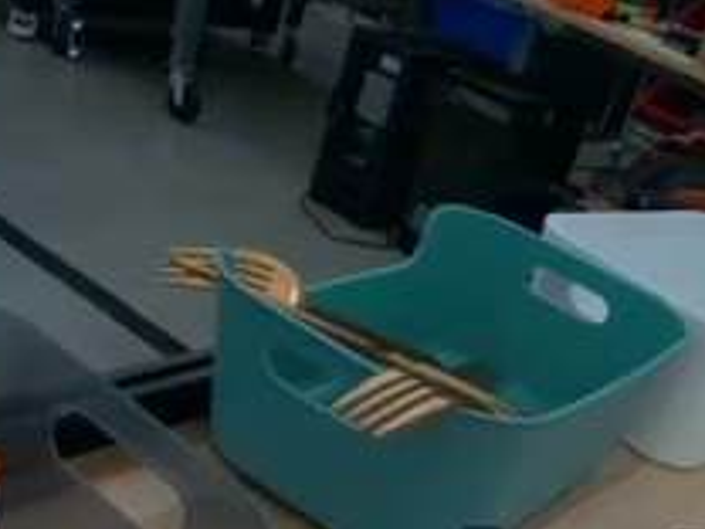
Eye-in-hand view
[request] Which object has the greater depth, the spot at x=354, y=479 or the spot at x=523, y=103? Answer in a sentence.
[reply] The spot at x=523, y=103 is further.
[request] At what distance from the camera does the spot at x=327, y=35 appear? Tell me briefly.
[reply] About 16.3 feet.
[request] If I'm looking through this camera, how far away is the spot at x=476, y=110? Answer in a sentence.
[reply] It's about 9.8 feet away.
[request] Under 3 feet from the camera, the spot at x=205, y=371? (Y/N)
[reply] Y.
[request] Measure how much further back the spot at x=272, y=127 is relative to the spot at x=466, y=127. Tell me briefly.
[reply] About 3.0 feet.
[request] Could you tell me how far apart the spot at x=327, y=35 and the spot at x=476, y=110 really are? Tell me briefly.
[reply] Looks like 6.9 feet.
